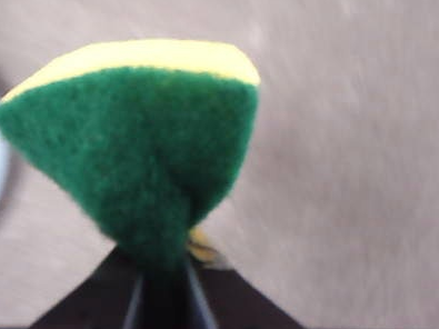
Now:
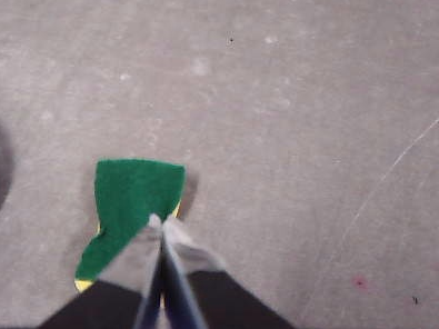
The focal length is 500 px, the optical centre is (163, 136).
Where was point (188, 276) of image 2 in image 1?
on the gripper
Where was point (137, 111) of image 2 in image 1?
hidden
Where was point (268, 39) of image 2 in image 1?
[346, 6]
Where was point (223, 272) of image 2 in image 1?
on the gripper
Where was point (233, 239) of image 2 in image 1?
[274, 278]
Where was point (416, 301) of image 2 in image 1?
out of view
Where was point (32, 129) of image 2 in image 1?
hidden
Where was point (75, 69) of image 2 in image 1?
[107, 22]
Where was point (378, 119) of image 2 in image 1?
out of view
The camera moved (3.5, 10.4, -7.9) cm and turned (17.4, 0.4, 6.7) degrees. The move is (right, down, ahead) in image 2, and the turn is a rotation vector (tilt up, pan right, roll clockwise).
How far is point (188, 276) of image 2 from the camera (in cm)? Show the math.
Match in image 1: it moves with the camera, so can't triangulate
Depth by eye: about 9.7 cm
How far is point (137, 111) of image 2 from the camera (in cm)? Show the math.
Match in image 1: hidden, so can't triangulate
Depth by eye: about 45.4 cm
